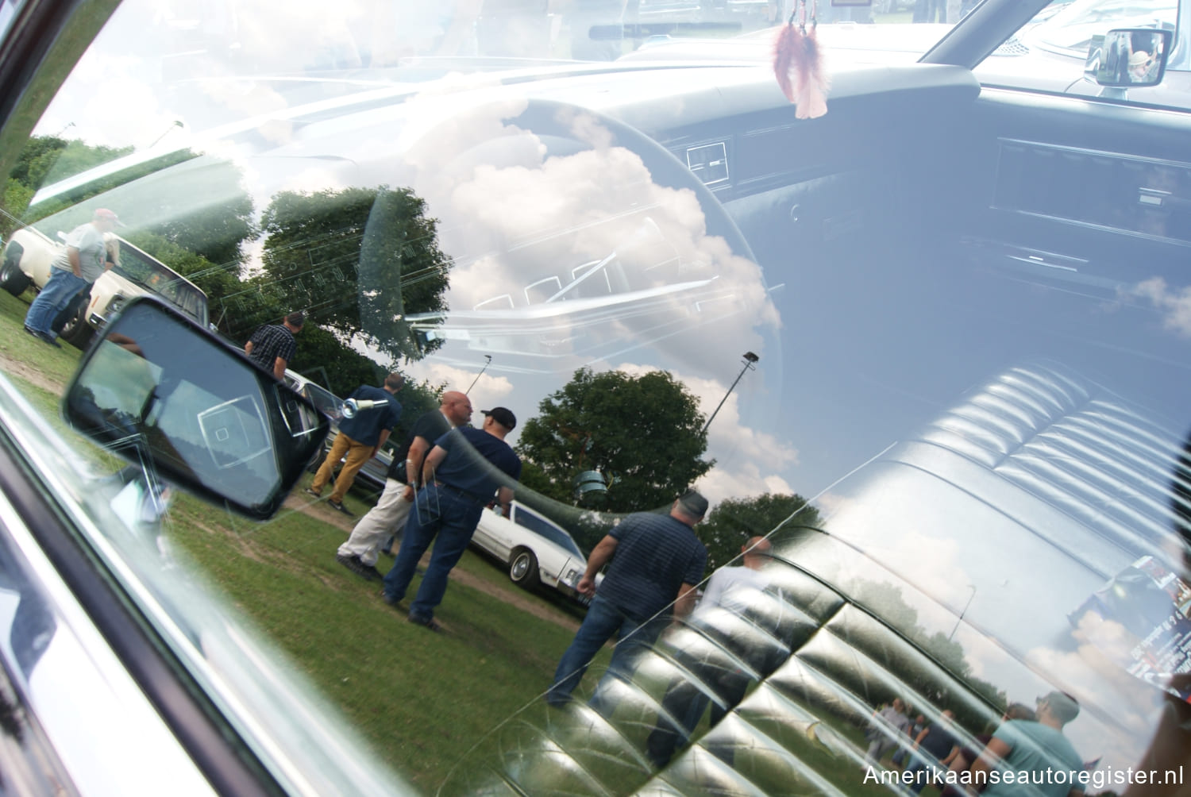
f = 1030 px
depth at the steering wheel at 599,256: 99 cm
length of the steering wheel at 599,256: 37 cm
